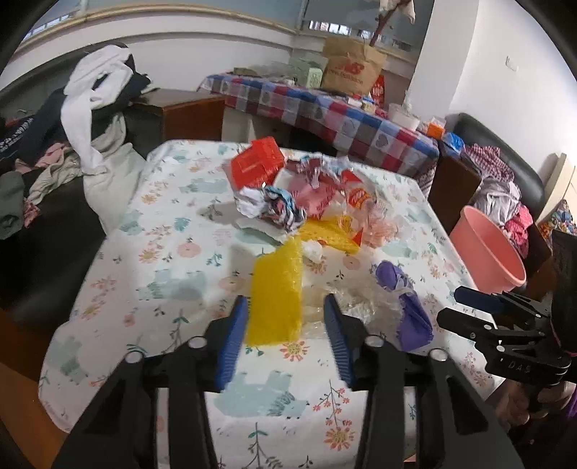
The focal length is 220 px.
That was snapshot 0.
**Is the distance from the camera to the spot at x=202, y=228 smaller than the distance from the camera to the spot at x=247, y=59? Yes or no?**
Yes

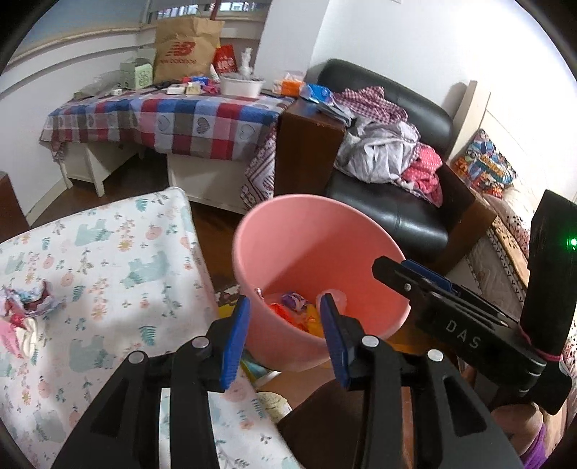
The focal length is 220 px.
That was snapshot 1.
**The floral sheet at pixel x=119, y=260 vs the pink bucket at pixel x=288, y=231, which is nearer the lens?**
The floral sheet

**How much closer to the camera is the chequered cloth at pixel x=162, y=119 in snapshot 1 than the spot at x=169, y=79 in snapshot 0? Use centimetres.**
24.5 cm

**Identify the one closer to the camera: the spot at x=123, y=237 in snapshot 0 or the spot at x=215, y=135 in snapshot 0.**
The spot at x=123, y=237 in snapshot 0

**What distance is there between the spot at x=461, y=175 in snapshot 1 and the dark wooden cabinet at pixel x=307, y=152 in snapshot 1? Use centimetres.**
97.5 cm

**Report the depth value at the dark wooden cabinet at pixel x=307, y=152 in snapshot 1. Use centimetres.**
59.7 cm

